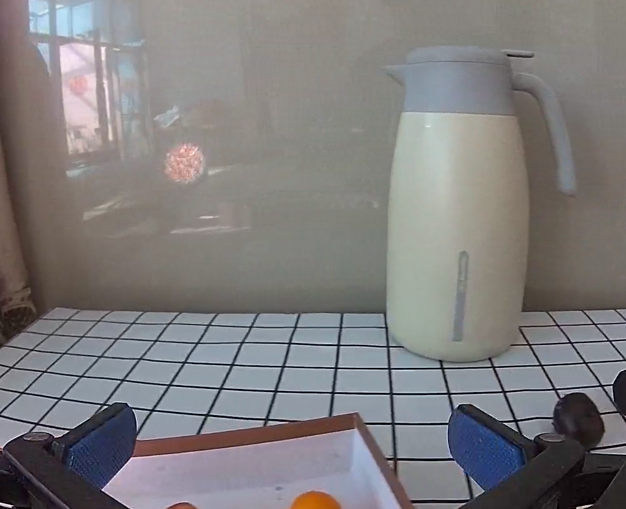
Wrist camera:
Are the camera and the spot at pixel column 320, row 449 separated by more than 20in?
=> no
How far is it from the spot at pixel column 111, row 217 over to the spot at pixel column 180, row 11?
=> That's roughly 10.3in.
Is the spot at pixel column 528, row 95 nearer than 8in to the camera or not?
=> no
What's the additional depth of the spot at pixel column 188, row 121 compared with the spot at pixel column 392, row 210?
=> 3.9in behind.
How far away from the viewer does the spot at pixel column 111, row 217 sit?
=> The spot at pixel column 111, row 217 sits about 21.9in away.
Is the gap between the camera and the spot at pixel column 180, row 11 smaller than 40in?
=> yes
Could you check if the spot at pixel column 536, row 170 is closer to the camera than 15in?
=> no
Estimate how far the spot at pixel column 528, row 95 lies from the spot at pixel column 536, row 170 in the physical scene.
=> 3.3in or so.
